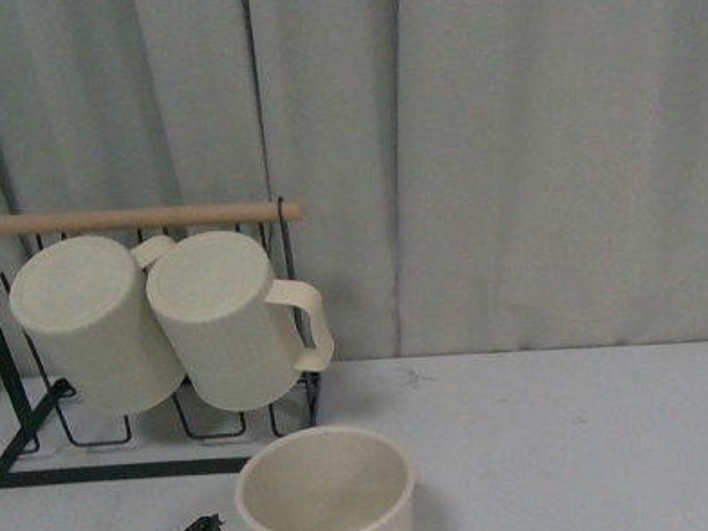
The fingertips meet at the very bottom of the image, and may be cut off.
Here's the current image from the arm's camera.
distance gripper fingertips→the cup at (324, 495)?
around 346 millimetres
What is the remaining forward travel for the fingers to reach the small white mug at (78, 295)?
around 295 millimetres
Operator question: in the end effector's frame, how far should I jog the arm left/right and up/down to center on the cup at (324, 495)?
73 millimetres to the left, 219 millimetres down
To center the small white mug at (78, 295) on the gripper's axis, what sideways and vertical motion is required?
210 millimetres to the left, 103 millimetres down
